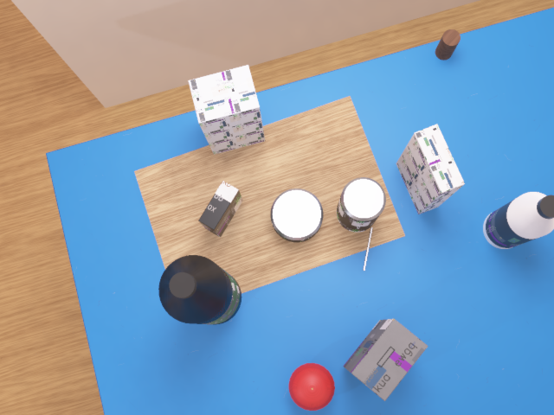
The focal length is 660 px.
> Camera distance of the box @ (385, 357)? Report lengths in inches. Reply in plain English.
The depth of the box @ (385, 357) is 34.8 inches.
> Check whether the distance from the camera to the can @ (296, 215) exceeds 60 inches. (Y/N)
N.
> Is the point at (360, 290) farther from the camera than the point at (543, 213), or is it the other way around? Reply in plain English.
Comparing the point at (543, 213) and the point at (360, 290), the more distant object is the point at (360, 290).
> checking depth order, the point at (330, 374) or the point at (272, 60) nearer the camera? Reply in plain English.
When the point at (330, 374) and the point at (272, 60) are compared by distance to the camera, the closer is the point at (330, 374).
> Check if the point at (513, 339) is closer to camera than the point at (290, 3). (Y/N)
Y.
